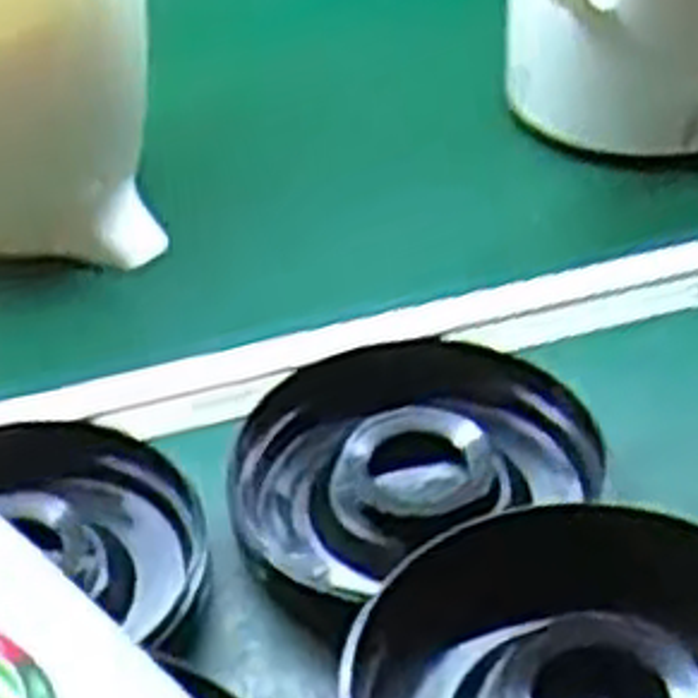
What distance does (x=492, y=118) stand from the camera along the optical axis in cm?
111.9

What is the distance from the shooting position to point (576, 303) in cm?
74.7

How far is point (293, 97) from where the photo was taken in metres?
1.13

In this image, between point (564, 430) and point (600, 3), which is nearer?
point (564, 430)

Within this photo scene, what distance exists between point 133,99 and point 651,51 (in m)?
0.28

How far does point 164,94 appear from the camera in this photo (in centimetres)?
111.5

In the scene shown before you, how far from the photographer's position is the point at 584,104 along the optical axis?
0.83m

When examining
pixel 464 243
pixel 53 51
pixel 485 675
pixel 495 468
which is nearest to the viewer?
pixel 485 675

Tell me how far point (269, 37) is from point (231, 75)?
0.157ft

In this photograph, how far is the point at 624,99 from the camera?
83.0 centimetres

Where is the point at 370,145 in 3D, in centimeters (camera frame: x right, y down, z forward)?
(1.7, -15.6, 114.3)

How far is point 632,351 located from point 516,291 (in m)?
0.06

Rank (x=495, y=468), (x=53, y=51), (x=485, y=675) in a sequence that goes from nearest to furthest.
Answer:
(x=485, y=675), (x=495, y=468), (x=53, y=51)

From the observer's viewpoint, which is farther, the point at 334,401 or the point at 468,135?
the point at 468,135

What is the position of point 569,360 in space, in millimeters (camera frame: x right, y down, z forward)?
(109, 6, 752)

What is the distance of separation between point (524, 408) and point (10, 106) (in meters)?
0.32

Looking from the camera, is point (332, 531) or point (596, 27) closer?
point (332, 531)

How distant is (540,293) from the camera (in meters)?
0.75

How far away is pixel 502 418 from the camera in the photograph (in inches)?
25.64

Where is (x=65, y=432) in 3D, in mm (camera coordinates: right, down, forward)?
(-125, 37, 660)

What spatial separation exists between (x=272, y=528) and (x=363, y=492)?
0.04 m

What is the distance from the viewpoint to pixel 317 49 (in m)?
1.14

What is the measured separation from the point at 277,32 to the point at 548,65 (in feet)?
1.19
